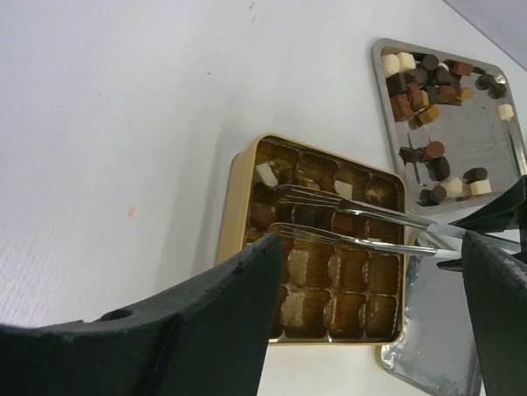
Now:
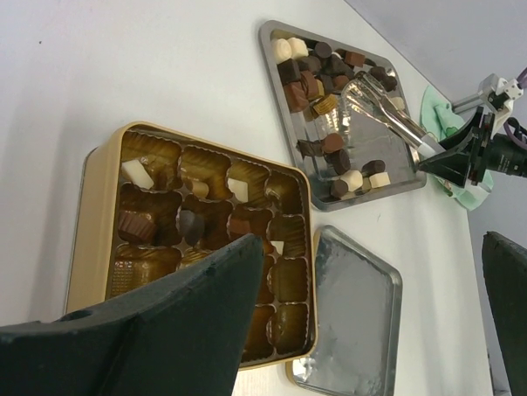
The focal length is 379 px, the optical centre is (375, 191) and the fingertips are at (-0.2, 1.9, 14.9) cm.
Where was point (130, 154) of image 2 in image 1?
[262, 158]
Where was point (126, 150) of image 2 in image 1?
[260, 155]
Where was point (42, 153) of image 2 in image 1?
[205, 156]
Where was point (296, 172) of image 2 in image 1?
[395, 178]
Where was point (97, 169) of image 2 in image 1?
[238, 170]
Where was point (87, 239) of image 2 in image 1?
[229, 223]
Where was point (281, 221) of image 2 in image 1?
[379, 220]
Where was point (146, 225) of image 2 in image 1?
[270, 216]
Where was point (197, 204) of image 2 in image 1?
[309, 202]
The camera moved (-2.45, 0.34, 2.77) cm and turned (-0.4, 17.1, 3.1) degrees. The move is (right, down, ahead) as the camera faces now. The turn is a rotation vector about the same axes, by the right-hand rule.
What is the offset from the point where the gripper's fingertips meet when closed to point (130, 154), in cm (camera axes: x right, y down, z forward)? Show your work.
Match in image 1: (262, 158)
Lens distortion: small, but the shift is too small to rely on once the turn is undone
Estimated depth: about 27.8 cm
Right of the camera: about -18.3 cm
Down from the camera: about -2.8 cm
Offset = (right, down, depth) - fingertips = (-18.3, -2.8, 27.8) - (-0.2, 1.9, 14.9) = (-18.1, -4.7, 12.9) cm
Is that point where the fingertips would close? no
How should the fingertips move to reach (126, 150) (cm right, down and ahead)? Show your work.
Match in image 1: (260, 155)
Lens distortion: small
Corrected for the turn = (260, 155) rotated by (0.4, -17.1, -3.1) degrees = (117, 157)
Shift in x = 117 - 126 = -9 px, too small to triangulate
Estimated depth: about 27.5 cm
Right of the camera: about -18.3 cm
Down from the camera: about -3.0 cm
Offset = (right, down, depth) - fingertips = (-18.3, -3.0, 27.5) - (-0.2, 1.9, 14.9) = (-18.1, -4.9, 12.6) cm
Is that point where the fingertips would close? no
